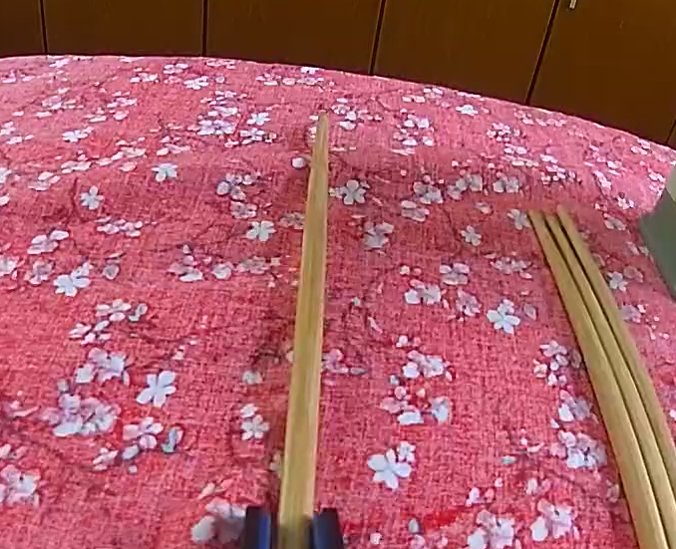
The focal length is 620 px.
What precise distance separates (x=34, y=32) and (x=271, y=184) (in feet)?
4.474

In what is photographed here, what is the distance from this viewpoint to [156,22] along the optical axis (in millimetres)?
1274

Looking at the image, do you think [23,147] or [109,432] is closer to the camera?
[109,432]

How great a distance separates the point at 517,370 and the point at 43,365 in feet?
0.430

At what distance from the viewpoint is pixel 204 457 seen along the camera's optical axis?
133 millimetres

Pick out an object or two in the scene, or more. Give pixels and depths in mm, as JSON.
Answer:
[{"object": "single bamboo chopstick", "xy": [301, 369], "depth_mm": 151}]

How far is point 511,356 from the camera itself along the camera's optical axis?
6.90 inches

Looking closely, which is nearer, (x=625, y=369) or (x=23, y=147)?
(x=625, y=369)

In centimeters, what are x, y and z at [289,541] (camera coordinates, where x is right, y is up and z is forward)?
(-0.9, -5.4, 11.6)

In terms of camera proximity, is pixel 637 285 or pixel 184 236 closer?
pixel 184 236

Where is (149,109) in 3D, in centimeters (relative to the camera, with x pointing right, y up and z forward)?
(-8.1, 7.5, 25.4)

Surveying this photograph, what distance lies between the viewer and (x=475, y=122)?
0.948 feet

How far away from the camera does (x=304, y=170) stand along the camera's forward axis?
0.754 ft

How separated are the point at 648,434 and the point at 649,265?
0.097 m

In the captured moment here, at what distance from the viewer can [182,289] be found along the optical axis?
172 mm

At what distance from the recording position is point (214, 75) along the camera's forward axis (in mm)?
290

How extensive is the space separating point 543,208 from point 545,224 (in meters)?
0.012

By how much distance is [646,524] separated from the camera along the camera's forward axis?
0.134 meters
